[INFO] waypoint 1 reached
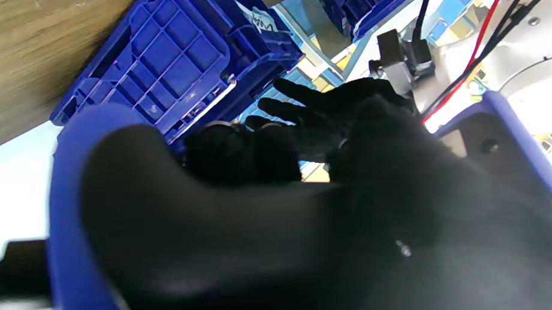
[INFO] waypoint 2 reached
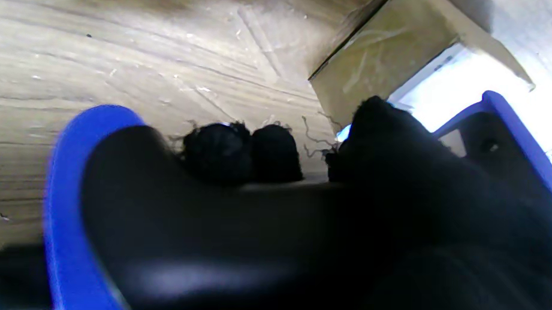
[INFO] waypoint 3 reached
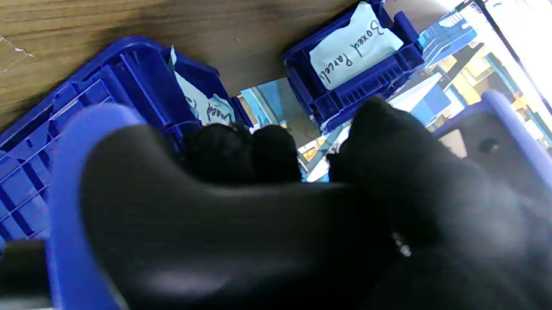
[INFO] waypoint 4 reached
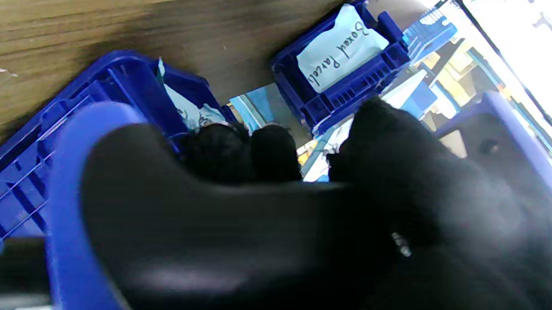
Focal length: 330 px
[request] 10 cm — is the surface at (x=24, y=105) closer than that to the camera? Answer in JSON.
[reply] {"estimate": false}
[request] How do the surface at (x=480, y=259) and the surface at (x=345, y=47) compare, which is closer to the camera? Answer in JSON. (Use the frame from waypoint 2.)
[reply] {"estimate": "surface at (x=480, y=259)"}
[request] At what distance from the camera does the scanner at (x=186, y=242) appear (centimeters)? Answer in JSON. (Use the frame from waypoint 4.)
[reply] {"estimate_cm": 7.1}
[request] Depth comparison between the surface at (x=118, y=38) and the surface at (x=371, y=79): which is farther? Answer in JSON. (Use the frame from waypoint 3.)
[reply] {"estimate": "surface at (x=371, y=79)"}
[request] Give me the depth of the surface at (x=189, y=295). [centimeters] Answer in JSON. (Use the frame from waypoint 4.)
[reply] {"estimate_cm": 6.9}
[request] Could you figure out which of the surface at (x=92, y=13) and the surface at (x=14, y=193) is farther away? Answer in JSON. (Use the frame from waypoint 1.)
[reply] {"estimate": "surface at (x=14, y=193)"}
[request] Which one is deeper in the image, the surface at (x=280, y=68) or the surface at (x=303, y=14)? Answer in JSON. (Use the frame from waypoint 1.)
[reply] {"estimate": "surface at (x=303, y=14)"}
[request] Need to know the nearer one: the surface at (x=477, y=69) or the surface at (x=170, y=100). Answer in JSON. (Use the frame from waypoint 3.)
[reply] {"estimate": "surface at (x=170, y=100)"}
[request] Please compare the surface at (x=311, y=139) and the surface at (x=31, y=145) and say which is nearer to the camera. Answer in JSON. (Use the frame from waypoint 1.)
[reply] {"estimate": "surface at (x=311, y=139)"}
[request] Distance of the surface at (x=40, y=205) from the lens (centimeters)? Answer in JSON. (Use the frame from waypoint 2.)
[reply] {"estimate_cm": 21.9}
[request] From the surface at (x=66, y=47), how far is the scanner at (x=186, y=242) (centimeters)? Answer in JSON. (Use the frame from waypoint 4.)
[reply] {"estimate_cm": 27.4}
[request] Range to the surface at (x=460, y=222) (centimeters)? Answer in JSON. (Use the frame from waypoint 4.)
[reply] {"estimate_cm": 7.8}
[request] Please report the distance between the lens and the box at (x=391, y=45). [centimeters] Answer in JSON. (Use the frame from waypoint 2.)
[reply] {"estimate_cm": 16.4}
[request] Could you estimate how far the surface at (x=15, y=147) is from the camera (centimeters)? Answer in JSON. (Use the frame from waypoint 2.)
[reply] {"estimate_cm": 16.5}
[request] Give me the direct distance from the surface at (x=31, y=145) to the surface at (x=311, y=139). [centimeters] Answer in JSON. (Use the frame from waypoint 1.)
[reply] {"estimate_cm": 40.0}
